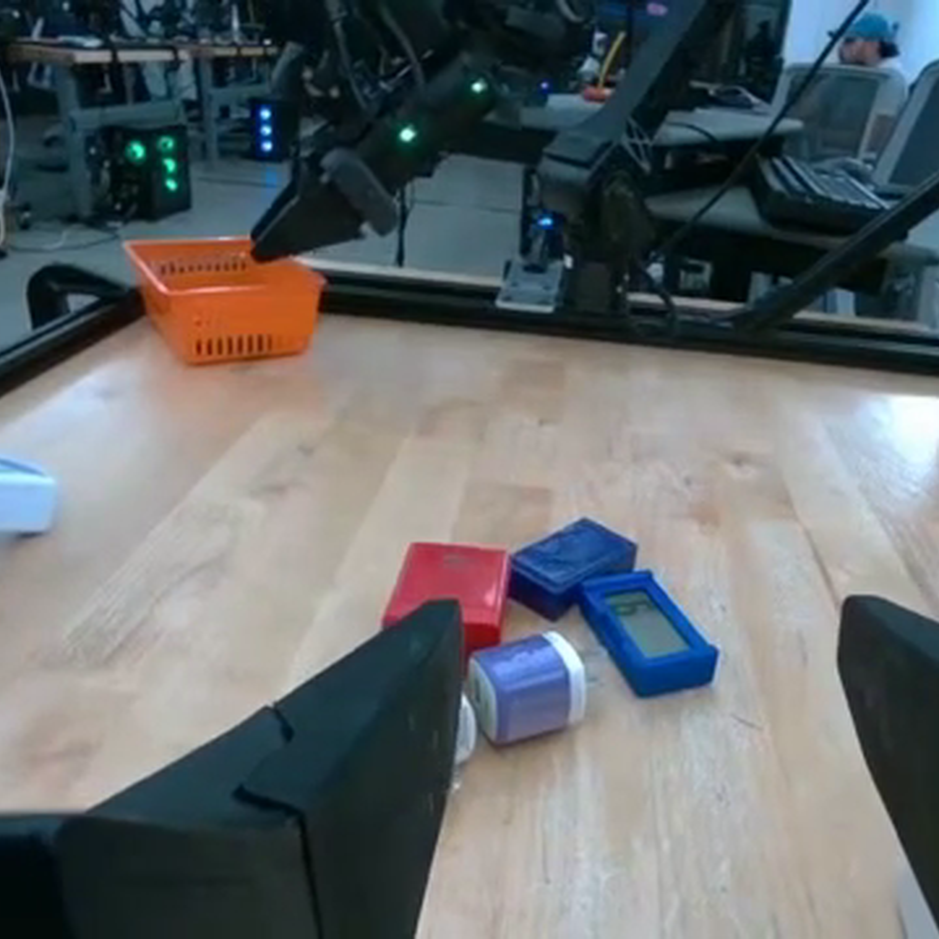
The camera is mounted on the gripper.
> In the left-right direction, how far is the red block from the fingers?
Just about 0.061 metres left.
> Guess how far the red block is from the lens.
About 0.354 metres.
